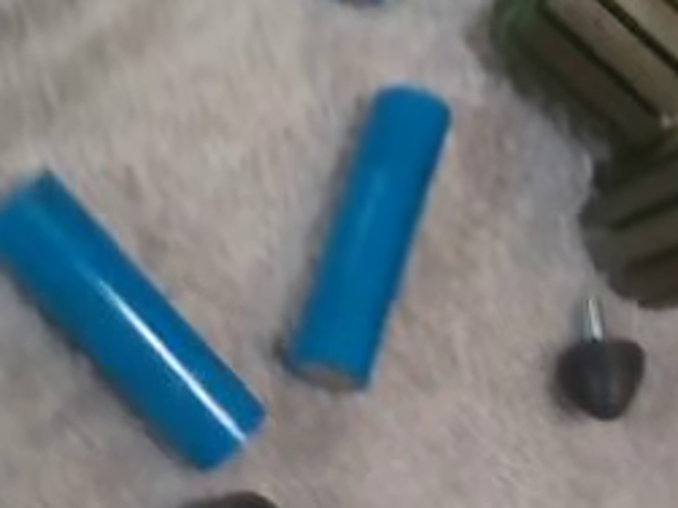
Q: Measure longest side of the blue cylinder located at (41,236). In millimetres, please. Reply in plain English.
A: At full length, the blue cylinder located at (41,236) measures close to 63 millimeters.
Q: How wide is the blue cylinder located at (41,236), so I know how far to open the claw (millimetres)? Reply in plain English.
A: A grasp on the blue cylinder located at (41,236) requires a jaw opening of about 18 millimeters.
Q: I'd like the distance from the camera to the blue cylinder located at (41,236). In millimetres, please. Reply in plain English.
A: The blue cylinder located at (41,236) is at a depth of 302 millimeters.
